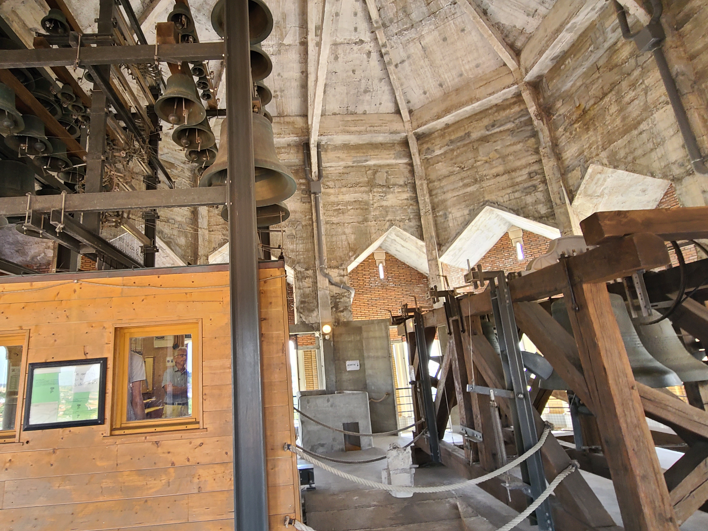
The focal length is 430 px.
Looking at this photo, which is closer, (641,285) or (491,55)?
(641,285)

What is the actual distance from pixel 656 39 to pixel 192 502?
8.32 meters

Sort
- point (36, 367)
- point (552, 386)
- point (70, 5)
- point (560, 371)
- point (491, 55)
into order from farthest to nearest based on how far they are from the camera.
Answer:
point (491, 55) > point (70, 5) > point (552, 386) > point (560, 371) > point (36, 367)

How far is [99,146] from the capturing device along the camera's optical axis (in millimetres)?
3441

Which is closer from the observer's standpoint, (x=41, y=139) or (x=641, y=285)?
(x=641, y=285)

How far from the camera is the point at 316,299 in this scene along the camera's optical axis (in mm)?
10260

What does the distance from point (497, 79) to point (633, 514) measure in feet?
30.2

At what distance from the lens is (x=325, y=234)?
10.6 metres

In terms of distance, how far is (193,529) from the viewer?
8.70 ft

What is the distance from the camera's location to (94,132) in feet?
11.5

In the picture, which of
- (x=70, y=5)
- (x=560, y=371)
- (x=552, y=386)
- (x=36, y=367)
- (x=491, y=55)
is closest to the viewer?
(x=36, y=367)

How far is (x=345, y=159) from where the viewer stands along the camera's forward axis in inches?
436

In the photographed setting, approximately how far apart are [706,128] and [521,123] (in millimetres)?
3939

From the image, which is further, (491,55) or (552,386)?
(491,55)

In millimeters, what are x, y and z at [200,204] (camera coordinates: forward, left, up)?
(3051, 1148, 458)

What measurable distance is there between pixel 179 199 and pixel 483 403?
391 centimetres

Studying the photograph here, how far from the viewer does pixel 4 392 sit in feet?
9.03

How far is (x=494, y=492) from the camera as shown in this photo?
459cm

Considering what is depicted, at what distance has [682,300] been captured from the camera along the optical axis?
3.67 metres

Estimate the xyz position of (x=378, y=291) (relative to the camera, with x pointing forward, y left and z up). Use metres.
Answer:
(14.21, -0.73, -0.83)

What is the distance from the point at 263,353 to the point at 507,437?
3.78m

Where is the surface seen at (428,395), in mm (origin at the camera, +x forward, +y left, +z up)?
(6425, -1030, -1870)

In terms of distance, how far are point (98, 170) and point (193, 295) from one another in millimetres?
1389
